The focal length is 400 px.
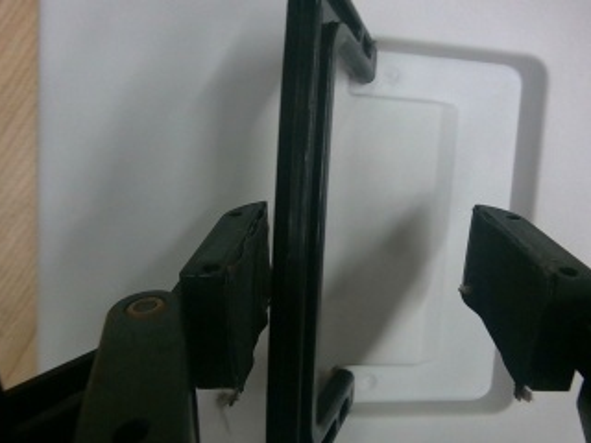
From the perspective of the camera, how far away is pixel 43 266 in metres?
0.13

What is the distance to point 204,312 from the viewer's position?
70 mm

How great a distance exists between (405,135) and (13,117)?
0.13 m

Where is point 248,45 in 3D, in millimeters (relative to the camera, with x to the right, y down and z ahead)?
(-14, -54, 124)

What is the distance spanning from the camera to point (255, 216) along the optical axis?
89 millimetres

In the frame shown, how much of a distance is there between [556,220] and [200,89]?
0.12m

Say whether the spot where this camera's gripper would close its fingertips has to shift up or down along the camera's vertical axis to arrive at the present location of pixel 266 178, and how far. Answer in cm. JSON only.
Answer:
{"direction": "up", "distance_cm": 1.9}

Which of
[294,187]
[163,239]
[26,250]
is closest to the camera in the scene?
[294,187]

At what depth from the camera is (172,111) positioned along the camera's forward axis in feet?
0.41

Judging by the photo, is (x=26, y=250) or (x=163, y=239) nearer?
(x=163, y=239)

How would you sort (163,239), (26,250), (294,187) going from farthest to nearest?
(26,250), (163,239), (294,187)

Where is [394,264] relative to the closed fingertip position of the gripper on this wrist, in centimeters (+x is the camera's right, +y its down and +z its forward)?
(1.2, 0.8, 2.0)

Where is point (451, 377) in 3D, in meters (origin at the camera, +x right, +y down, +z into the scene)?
(0.054, 0.054, 0.133)

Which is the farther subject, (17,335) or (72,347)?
(17,335)

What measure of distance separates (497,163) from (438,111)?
2.7 cm

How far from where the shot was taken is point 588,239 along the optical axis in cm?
13.0

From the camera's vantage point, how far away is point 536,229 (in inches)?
3.24

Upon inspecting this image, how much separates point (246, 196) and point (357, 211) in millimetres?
37

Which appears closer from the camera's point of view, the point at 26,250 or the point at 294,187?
the point at 294,187

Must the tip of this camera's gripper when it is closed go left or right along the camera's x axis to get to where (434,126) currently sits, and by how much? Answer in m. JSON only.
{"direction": "right", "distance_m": 0.025}

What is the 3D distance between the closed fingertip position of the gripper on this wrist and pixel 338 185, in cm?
2.7

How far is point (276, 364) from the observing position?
0.233ft

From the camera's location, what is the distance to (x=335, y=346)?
0.13 metres

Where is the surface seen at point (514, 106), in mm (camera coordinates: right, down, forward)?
(73, -39, 127)

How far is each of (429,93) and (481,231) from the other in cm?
5.6

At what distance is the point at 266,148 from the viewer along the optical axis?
0.13 meters

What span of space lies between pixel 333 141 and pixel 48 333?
10.0 centimetres
